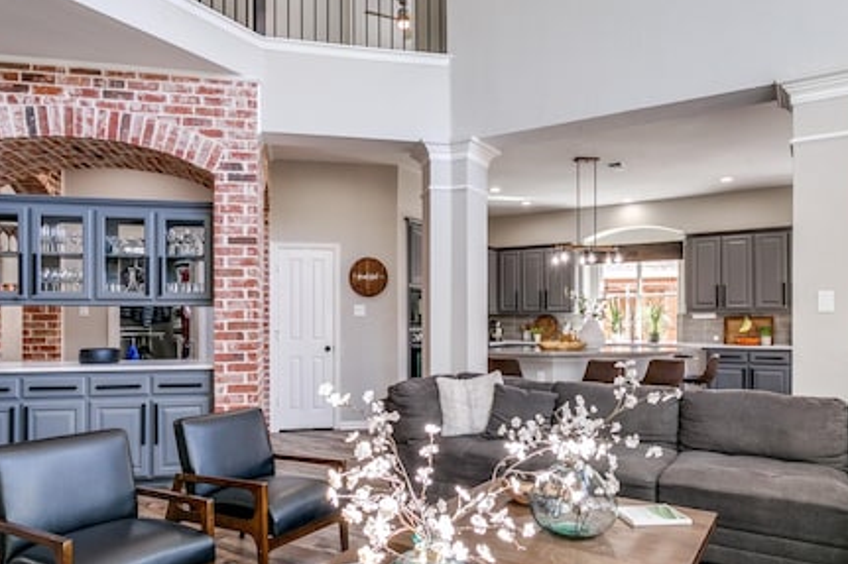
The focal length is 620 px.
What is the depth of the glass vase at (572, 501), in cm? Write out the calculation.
Edge pixels: (529, 503), (616, 503)
True size ≈ 33.1 cm
Size in pixels = 616 - 529 = 87 px
Distance = focal length * true size / size in pixels = 620 * 33.1 / 87 = 235.9 cm
